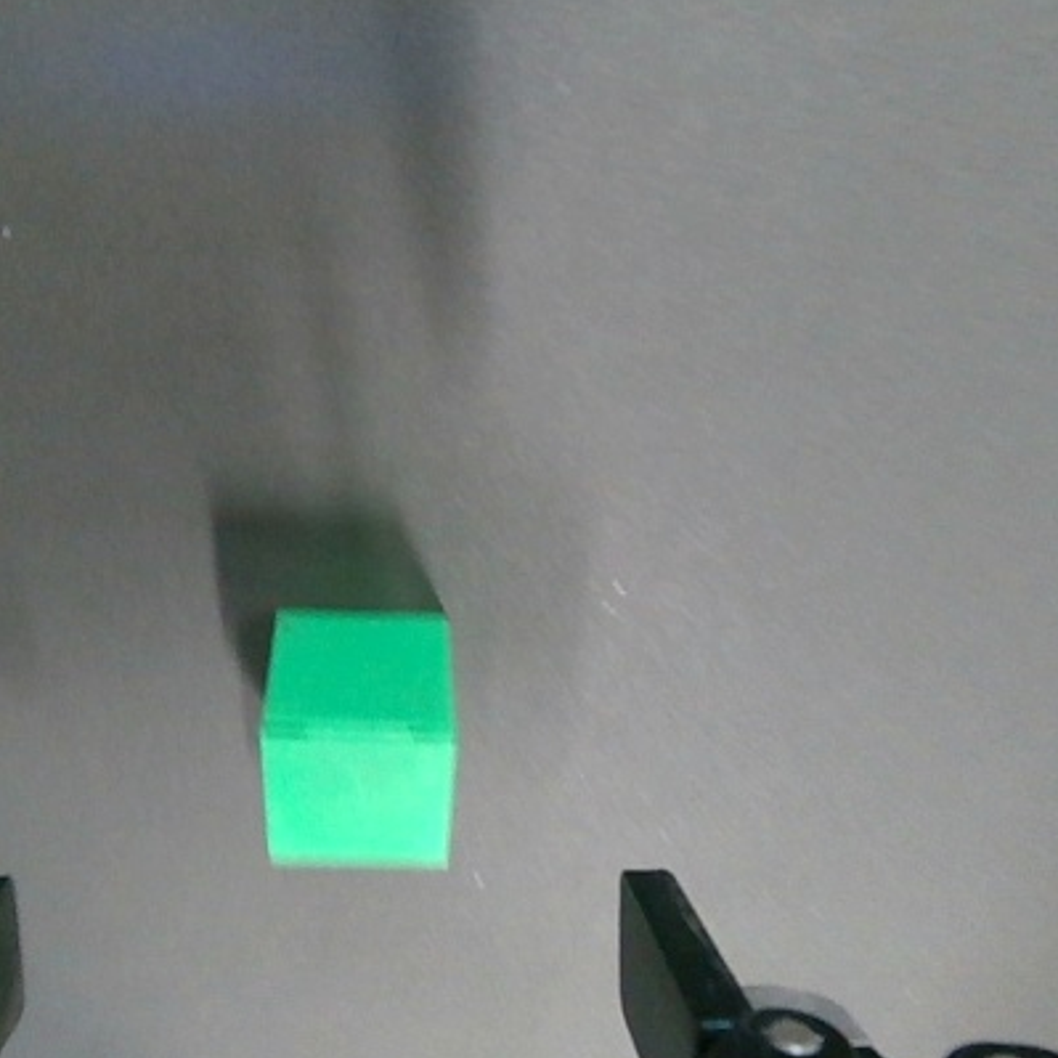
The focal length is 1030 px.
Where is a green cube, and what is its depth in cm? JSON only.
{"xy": [356, 741], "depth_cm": 18.2}
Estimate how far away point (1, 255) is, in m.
0.166
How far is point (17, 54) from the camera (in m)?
0.149
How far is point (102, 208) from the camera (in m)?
0.161
